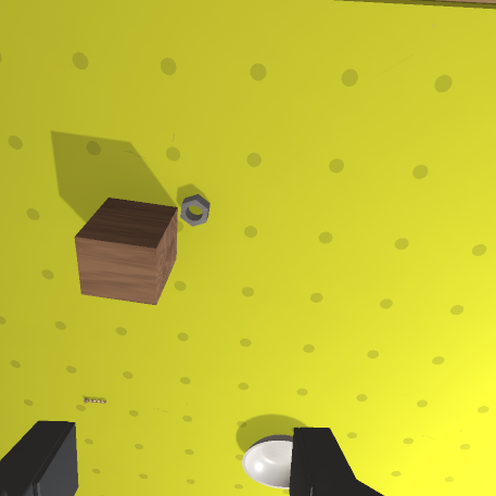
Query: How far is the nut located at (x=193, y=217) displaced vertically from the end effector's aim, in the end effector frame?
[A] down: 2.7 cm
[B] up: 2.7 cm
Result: [B] up: 2.7 cm
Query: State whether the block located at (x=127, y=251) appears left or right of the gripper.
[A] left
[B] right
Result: [A] left
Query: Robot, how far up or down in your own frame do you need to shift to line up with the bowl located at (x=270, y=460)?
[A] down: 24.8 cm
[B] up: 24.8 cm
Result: [A] down: 24.8 cm
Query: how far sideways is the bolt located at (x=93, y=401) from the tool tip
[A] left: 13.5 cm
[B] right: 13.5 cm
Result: [A] left: 13.5 cm
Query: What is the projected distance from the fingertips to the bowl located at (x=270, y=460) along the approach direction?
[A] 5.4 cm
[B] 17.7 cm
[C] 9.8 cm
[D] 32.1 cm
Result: [D] 32.1 cm
